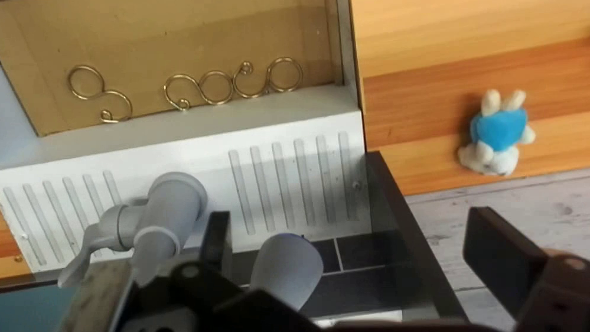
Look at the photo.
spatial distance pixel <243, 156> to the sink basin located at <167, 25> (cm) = 15.0
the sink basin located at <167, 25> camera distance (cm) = 40.2
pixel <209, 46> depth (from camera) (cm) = 41.3
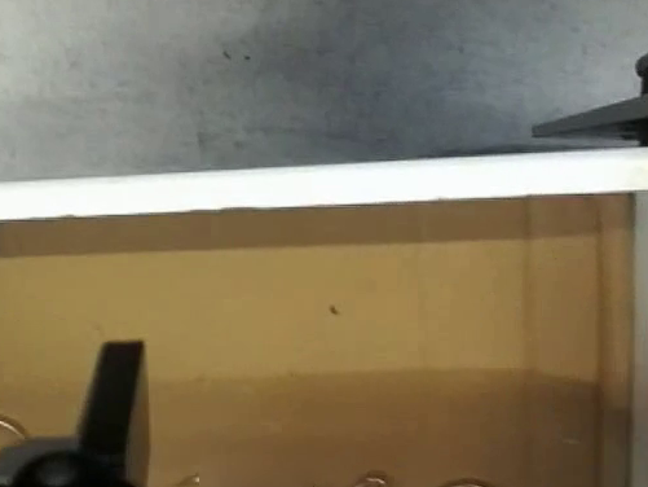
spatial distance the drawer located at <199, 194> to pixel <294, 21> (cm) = 53.3
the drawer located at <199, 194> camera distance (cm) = 29.4
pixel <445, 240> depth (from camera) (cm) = 35.0
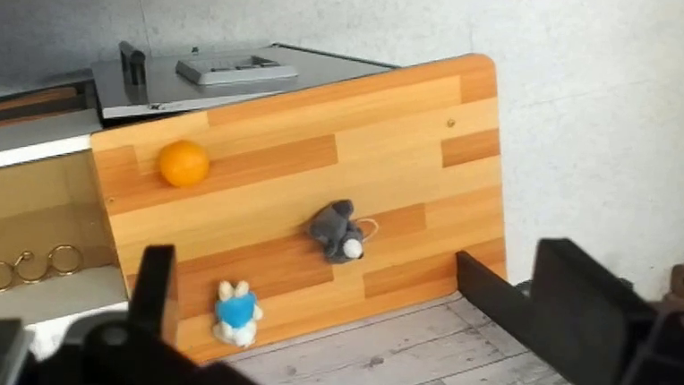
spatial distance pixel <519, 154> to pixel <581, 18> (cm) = 27.0
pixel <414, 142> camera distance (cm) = 63.2
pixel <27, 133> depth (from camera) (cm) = 58.7
